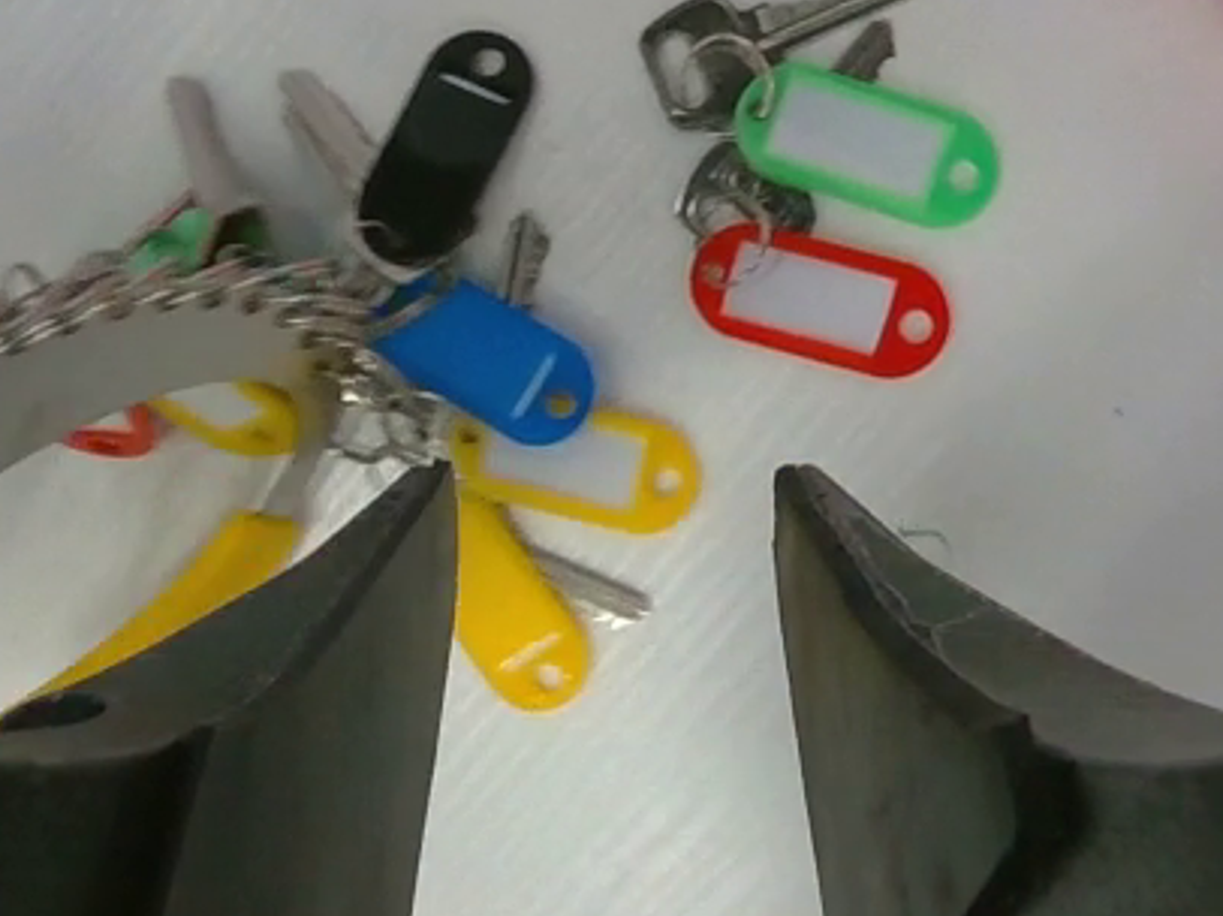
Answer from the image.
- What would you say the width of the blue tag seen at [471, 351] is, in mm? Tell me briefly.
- My estimate is 22 mm.
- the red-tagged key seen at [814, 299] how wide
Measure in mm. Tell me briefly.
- Just about 22 mm.
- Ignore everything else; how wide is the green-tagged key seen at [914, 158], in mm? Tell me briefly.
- 21 mm or so.
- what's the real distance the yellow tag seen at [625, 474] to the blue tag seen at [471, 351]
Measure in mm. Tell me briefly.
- About 38 mm, straight-line.
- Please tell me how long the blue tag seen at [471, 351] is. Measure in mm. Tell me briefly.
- Roughly 37 mm.
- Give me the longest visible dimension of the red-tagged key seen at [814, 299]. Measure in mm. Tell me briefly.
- Around 49 mm, longest side.
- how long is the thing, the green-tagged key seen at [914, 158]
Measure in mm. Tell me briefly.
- It comes to about 49 mm.
